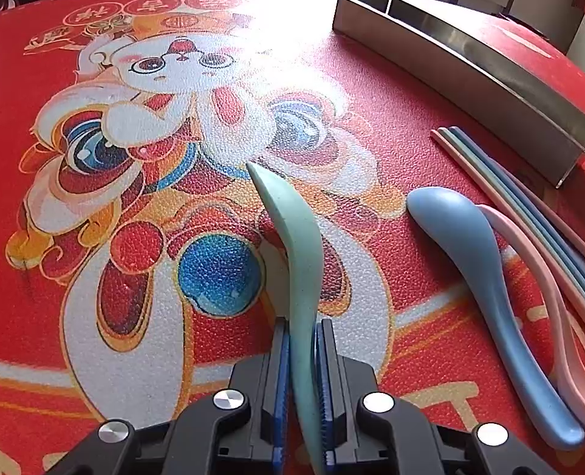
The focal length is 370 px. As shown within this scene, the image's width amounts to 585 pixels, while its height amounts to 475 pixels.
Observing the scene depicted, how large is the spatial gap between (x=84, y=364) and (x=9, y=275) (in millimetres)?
59

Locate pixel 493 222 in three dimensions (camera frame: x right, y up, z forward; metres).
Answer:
(0.102, 0.008, 0.171)

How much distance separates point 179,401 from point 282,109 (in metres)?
0.181

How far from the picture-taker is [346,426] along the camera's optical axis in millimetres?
75

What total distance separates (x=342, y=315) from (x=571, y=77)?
2.040 ft

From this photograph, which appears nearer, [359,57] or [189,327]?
[189,327]

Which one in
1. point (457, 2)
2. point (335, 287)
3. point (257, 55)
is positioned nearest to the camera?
point (335, 287)

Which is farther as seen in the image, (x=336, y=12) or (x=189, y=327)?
(x=336, y=12)

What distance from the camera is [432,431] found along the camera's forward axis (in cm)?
6.8

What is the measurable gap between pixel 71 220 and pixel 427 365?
0.166 meters

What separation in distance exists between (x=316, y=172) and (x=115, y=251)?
10.7 centimetres

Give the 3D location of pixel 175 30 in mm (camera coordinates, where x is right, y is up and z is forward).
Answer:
(-111, 194, 302)

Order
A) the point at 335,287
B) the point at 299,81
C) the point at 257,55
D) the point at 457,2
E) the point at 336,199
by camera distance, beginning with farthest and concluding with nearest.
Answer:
the point at 457,2 > the point at 257,55 > the point at 299,81 > the point at 336,199 > the point at 335,287

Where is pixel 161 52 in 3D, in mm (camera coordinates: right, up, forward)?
(-109, 152, 268)

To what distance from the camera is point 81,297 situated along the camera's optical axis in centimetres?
13.0

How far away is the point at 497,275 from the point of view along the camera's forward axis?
147 millimetres

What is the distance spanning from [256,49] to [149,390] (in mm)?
271

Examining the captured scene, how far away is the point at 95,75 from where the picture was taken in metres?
0.237

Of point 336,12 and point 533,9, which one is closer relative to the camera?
point 336,12

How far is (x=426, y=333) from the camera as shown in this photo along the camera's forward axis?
0.463ft

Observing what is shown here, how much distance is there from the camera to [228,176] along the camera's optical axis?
182 millimetres

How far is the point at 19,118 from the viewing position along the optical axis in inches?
7.75

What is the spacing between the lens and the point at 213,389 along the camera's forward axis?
0.386ft
